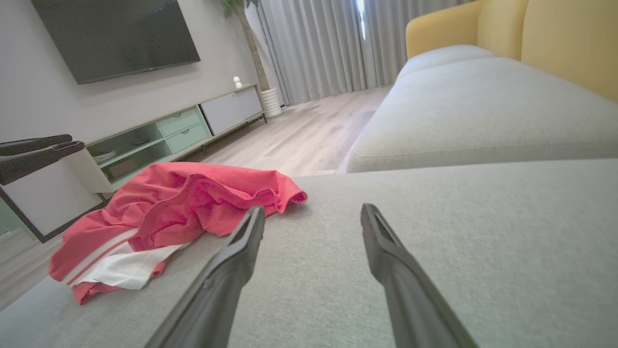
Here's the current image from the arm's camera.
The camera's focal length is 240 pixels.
[request] Which is farther out, pixel 314,186 or the garment at 183,207?
[reply] pixel 314,186
[request] What distance separates pixel 67,279 from the camera?
[reply] ~27.1 centimetres
[request] distance from camera to pixel 40,209?
[reply] ~149.2 centimetres
[request] What's the depth to pixel 452,260?
[reply] ~18.8 centimetres
